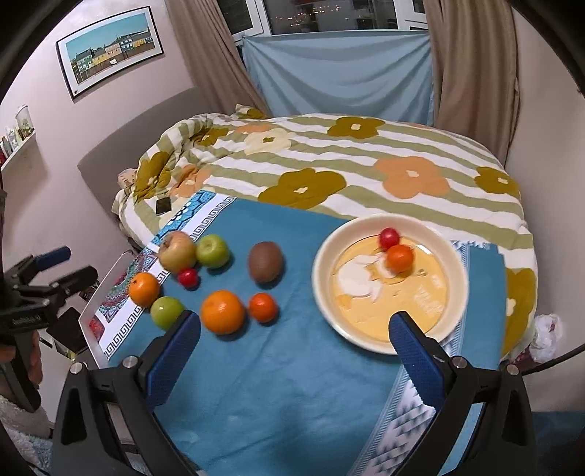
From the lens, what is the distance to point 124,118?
918 millimetres

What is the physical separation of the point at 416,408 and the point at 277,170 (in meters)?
0.883

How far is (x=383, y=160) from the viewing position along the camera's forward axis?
76.9 centimetres

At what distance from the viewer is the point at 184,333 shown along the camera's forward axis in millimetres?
87

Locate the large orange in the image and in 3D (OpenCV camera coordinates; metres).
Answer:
[223,311], at (-0.083, 0.072, 0.251)

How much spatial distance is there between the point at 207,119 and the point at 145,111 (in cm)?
45.4

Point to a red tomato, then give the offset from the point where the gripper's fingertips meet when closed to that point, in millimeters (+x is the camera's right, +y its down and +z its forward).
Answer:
[388, 238], offset (129, -53, 159)

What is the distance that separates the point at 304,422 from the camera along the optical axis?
19.2 centimetres

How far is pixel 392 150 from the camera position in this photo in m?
0.804

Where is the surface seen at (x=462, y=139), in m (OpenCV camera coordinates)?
(0.877, -0.575, 0.803)

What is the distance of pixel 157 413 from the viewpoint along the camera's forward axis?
0.679ft

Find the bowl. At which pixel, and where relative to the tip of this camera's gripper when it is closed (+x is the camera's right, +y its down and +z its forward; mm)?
(324, 271), offset (38, -11, 152)

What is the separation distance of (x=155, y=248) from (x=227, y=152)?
83.3 cm

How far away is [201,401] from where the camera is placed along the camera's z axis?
0.220m

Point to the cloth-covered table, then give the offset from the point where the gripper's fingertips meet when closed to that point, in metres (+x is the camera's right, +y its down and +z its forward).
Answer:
(277, 366), offset (-0.019, 0.099, 0.110)

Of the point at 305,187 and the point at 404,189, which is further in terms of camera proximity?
the point at 305,187

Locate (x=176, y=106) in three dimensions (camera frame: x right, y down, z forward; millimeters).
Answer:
(-827, -1029, 1194)

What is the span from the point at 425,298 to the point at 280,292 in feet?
0.639

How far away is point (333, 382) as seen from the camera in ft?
0.707
